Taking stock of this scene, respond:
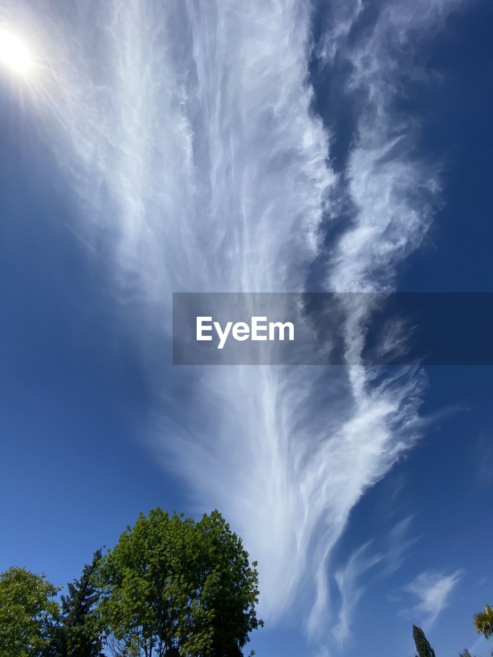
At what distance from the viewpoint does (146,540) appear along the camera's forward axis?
24750 millimetres

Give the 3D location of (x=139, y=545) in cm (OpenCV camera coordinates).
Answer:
(-739, 1497, 2461)

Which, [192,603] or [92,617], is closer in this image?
[192,603]

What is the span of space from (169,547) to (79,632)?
23235mm

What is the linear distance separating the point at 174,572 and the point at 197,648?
429 cm

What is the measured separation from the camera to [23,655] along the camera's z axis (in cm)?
2906

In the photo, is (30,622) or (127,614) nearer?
(127,614)

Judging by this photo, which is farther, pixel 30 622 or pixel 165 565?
pixel 30 622

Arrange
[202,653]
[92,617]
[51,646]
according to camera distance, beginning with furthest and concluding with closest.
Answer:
1. [51,646]
2. [92,617]
3. [202,653]

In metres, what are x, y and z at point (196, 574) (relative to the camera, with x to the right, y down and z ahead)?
(-3.29, 16.31, 23.67)

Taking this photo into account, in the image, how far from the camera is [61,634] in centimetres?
3594

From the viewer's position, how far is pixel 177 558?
23.4 m

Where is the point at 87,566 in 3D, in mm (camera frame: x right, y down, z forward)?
(-18915, 28387, 42438)

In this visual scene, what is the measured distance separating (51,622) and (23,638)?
7061 millimetres

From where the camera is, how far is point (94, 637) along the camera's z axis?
2952 centimetres

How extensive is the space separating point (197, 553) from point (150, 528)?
4.09 m

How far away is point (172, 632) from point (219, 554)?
16.4ft

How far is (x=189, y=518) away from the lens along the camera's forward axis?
2673cm

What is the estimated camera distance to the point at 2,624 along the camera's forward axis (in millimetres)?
29047

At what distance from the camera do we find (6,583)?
3238cm

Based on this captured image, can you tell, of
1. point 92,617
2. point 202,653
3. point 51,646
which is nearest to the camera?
point 202,653

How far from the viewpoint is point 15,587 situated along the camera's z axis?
31.7 metres

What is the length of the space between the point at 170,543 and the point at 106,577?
5479 millimetres
